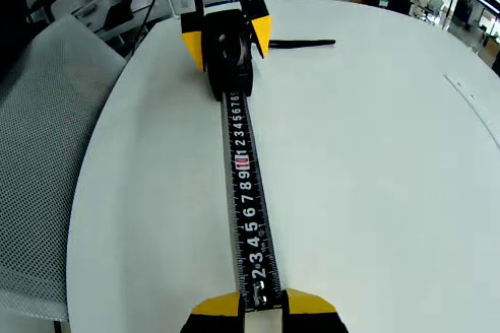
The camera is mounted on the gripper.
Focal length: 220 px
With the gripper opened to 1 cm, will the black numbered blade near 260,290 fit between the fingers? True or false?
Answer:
False
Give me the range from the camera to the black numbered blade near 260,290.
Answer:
0.116 m
